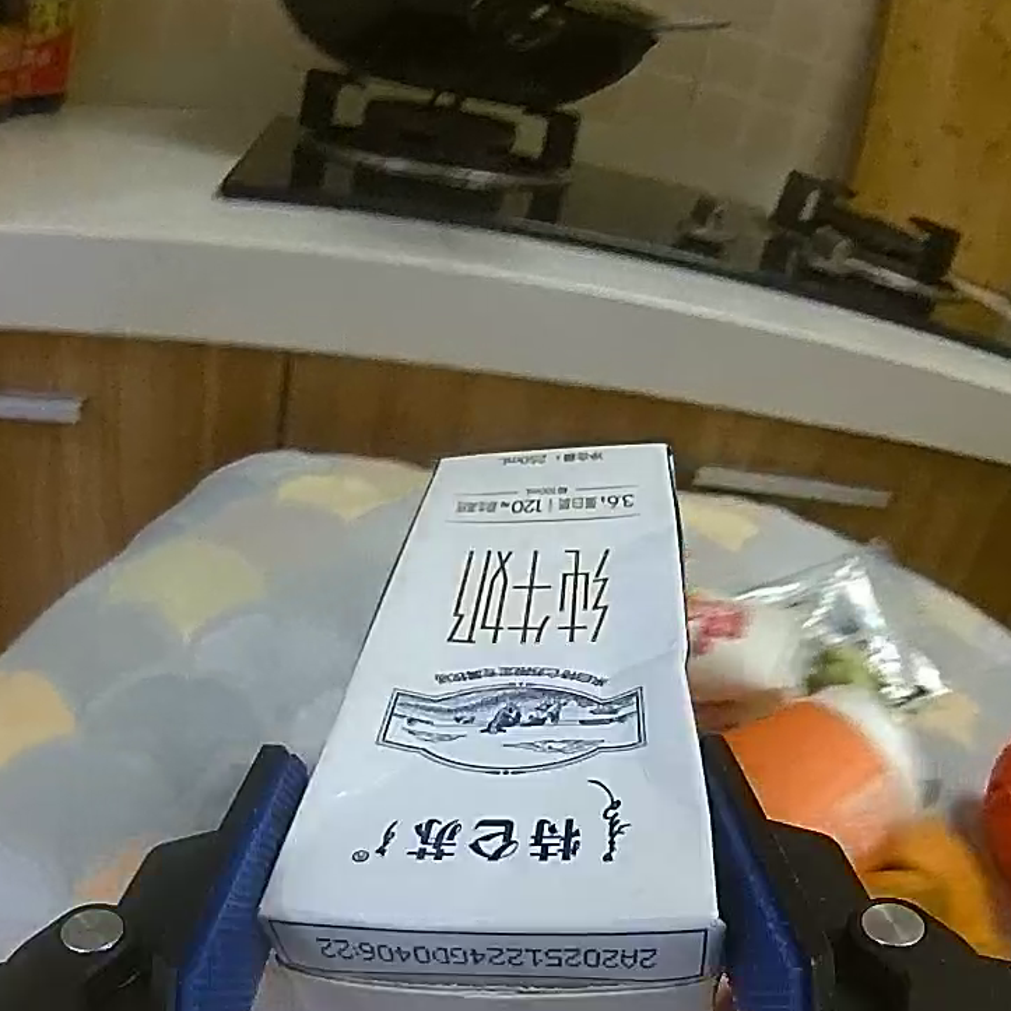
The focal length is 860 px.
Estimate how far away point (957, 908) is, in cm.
21.9
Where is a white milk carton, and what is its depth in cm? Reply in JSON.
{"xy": [494, 881], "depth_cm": 9.0}
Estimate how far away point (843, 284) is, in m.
0.57
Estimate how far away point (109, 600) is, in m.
0.30
